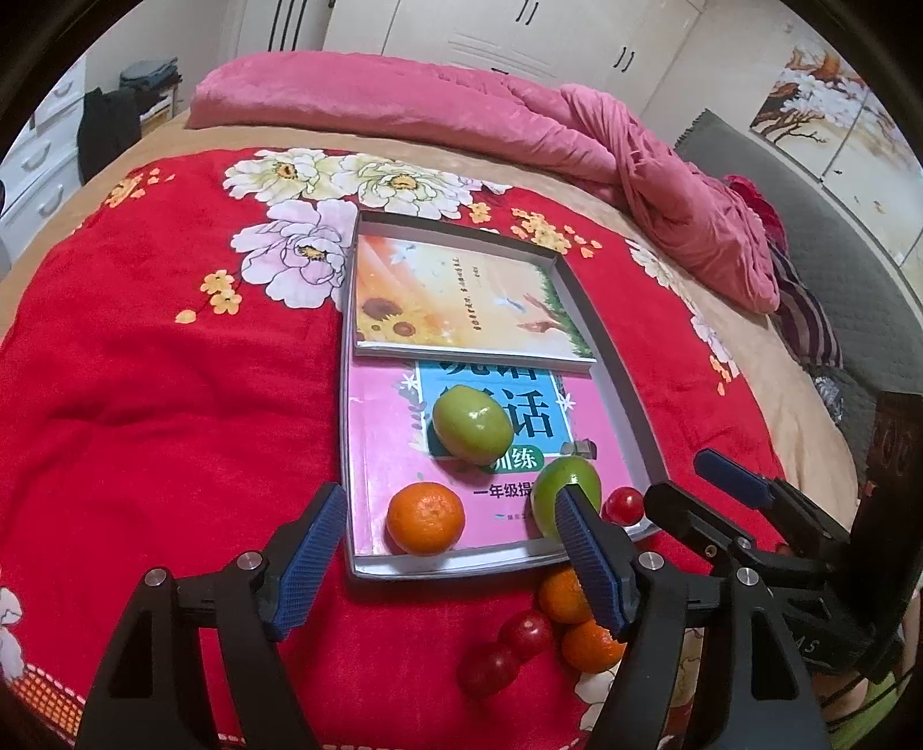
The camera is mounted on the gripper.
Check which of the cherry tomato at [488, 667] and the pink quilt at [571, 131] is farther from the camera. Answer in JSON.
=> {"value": "pink quilt"}
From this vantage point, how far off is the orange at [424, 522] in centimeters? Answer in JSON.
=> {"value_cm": 16.1}
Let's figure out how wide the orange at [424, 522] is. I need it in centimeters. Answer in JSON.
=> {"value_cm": 3.8}
